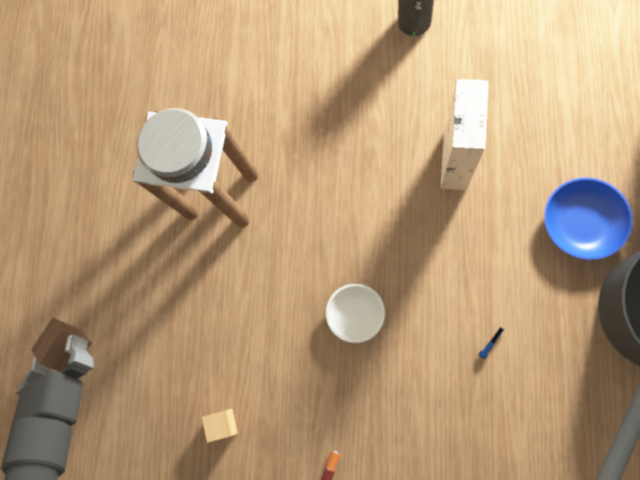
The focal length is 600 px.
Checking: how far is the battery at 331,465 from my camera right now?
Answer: Roughly 80.4 centimeters
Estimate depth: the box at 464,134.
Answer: Roughly 71.2 centimeters
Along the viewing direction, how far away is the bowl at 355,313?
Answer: Roughly 85.2 centimeters
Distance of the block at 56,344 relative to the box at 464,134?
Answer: Roughly 57.9 centimeters
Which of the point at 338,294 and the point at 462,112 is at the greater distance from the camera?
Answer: The point at 338,294
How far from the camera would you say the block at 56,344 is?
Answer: Roughly 77.2 centimeters
